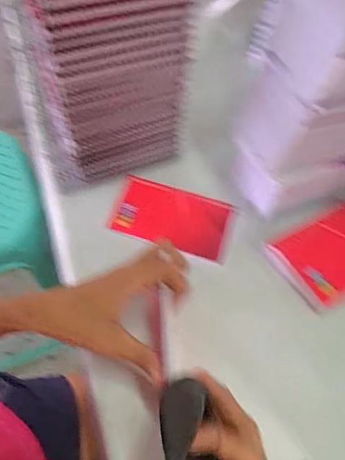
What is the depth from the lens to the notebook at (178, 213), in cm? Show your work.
Opposite edges: (116, 201), (226, 234)
True size parallel to the image plane ~ 13.2 cm
Apparent size = sqrt((226 - 116)**2 + (234 - 201)**2) = 115 px
Focal length ~ 420 px
Distance = focal length * true size / apparent size = 420 * 13.2 / 115 = 48.2 cm
